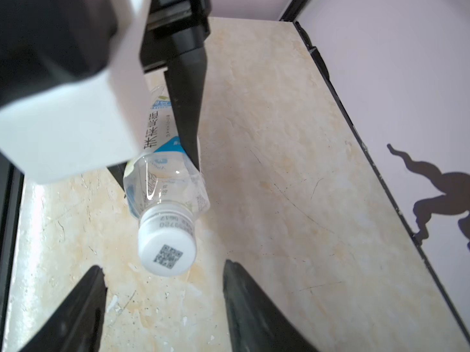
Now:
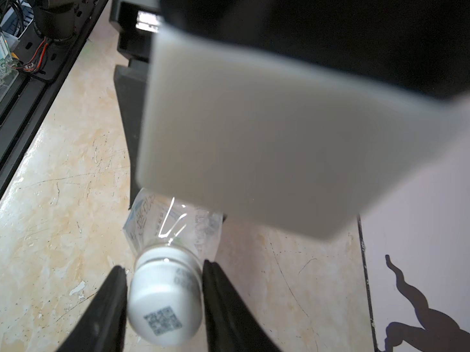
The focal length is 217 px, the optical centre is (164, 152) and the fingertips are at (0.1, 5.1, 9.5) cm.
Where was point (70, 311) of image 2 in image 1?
[113, 326]
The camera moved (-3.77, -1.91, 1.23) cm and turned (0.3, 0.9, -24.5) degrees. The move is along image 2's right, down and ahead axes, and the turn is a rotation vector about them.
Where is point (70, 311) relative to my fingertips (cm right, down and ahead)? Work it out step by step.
In image 1: (113, 326)
Lens distortion: small, but non-square pixels can throw off triangulation
Depth by eye ~ 27.6 cm
Right of the camera ~ -12.0 cm
Down from the camera ~ 19.0 cm
From the fingertips = (right, down, depth) - fingertips = (-12.0, 19.0, 27.6) - (0.1, 5.1, 9.5) = (-12.1, 13.9, 18.1) cm
Would the fingertips close on that exact spot? no
